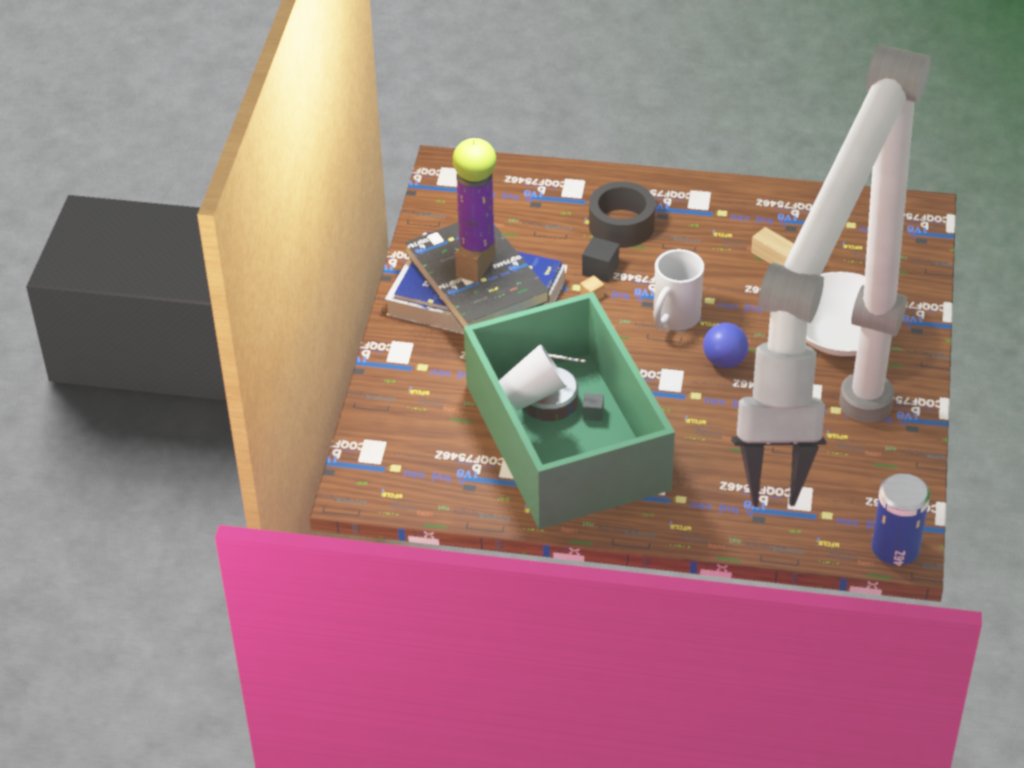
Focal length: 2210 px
1. Report the depth value at the book at (485, 296). (in m)
3.3m
2. the depth at the cup at (532, 379) in m?
3.1m
3. Is the distance from the camera to the point at (60, 686) greater than the distance to the point at (578, 310)? Yes or no?
Yes
4. which is deeper the point at (506, 139) or the point at (519, 408)
The point at (506, 139)
5. If I'm looking through this camera, how far away is the ball at (725, 345) in m?
3.2m
6. What distance is there between the point at (506, 139) and the cup at (532, 379) in m?
1.8m
7. depth of the point at (670, 454)
(in m)
3.0m
